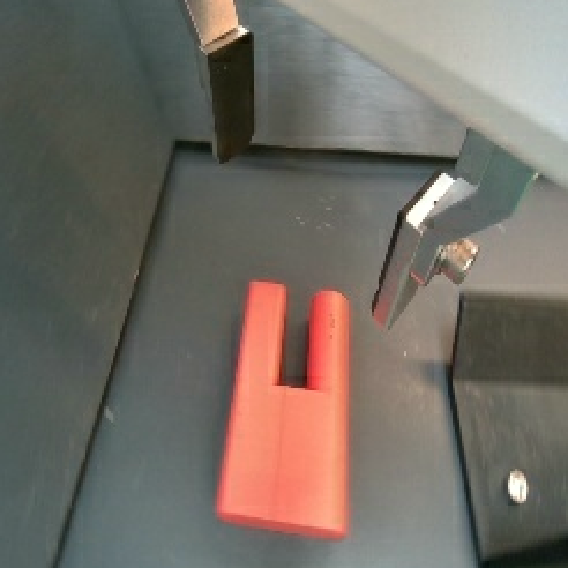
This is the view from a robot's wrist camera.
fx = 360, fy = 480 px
Operator: What's the range from the camera to pixel [541, 331]?
Options: 41.6cm | 20.8cm
Robot: 20.8cm
Operator: If you stretched a string from pixel [65, 308] straight to pixel [8, 511], how long would it be?
Options: 15.0cm | 7.8cm
Robot: 7.8cm
Operator: Camera-to-pixel [135, 195] range?
Options: 25.8cm | 13.2cm
Robot: 25.8cm
Operator: camera distance: pixel [65, 308] less than pixel [8, 511]?
Options: No | Yes
Robot: No
Operator: Find the distance between pixel [451, 370] and the camera.
Options: 21.7cm | 10.6cm | 5.1cm
Robot: 21.7cm
